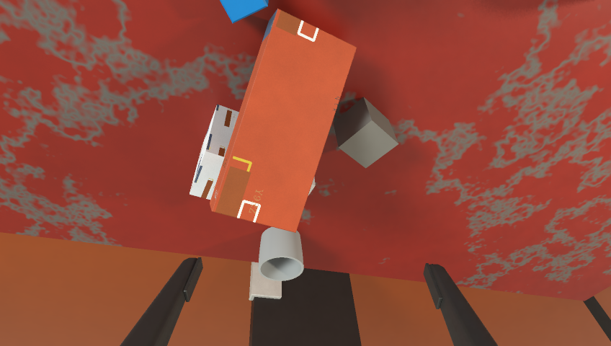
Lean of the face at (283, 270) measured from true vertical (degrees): 1
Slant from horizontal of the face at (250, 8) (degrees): 1
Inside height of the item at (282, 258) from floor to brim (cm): 4.1
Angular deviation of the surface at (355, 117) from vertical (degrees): 0
